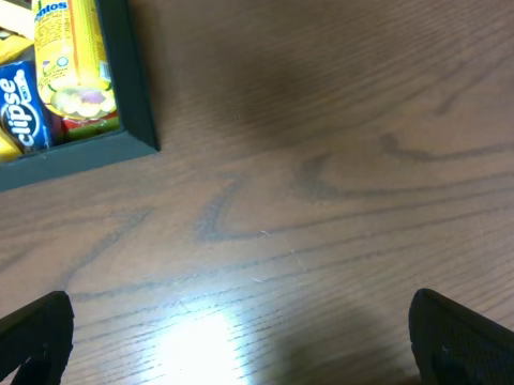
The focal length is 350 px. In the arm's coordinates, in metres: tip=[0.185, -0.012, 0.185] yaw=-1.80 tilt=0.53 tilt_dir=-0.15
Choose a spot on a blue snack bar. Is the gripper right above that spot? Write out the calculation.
Blue snack bar: pixel (10, 79)
Where the gripper would land: (249, 255)
Gap right in the picture ≈ -0.174 m
Gap up in the picture ≈ 0.131 m
Picture right, in the arm's axes = (cos(yaw), sin(yaw)) = (cos(-1.80), sin(-1.80)) = (-0.227, -0.974)
Picture up, in the arm's axes = (-sin(yaw), cos(yaw)) = (0.974, -0.227)
Move = gap right × picture right + gap up × picture up = -0.174 × (-0.227, -0.974) + 0.131 × (0.974, -0.227) = (0.167, 0.140) m
New position = tip + move = (0.185, -0.012) + (0.167, 0.140) = (0.352, 0.128) m
Distance to move = √(0.167² + 0.140²) = 0.218 m
Lined up (within 0.02 m)? 0.218 ≥ 0.02, so no
